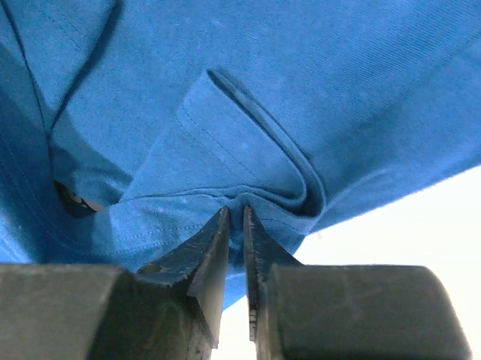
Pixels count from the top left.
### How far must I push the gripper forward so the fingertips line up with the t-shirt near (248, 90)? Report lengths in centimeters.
2.7 cm

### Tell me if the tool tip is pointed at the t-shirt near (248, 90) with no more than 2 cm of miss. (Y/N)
N

